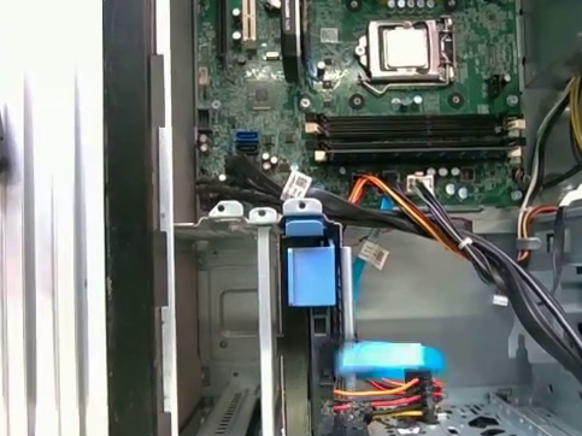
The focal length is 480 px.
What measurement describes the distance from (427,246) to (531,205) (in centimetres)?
8.1

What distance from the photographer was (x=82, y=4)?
39.0 centimetres

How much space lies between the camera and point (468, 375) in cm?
35.7

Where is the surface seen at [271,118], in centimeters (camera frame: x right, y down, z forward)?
(-1.4, -7.3, 36.0)

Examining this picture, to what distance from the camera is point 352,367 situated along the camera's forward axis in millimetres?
210

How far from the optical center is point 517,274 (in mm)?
273

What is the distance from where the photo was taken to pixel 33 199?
1.238 feet

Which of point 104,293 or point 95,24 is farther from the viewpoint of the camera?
point 95,24

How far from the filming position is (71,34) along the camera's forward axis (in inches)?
15.27

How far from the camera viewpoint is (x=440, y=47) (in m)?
0.359

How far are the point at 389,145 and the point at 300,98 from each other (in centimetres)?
7.5

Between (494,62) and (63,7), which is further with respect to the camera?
(63,7)

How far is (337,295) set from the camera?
0.706ft

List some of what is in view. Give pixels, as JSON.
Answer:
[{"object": "blue-ended cable plug", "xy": [386, 360]}]

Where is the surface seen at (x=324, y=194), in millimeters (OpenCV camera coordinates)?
(20, -14, 285)

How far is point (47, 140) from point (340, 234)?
0.273 meters

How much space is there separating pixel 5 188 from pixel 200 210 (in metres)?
0.157

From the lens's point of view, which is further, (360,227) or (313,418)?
(360,227)
